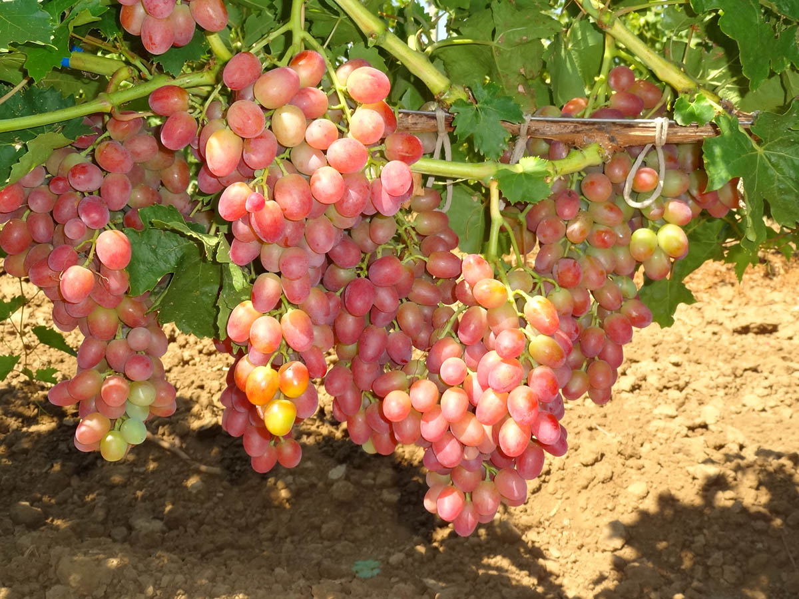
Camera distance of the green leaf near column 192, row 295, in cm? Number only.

78.7

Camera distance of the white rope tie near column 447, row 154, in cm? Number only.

79.3

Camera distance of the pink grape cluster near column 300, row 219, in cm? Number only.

69.6

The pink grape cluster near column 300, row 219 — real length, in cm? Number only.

24.8

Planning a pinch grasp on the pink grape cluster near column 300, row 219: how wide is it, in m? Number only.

0.139

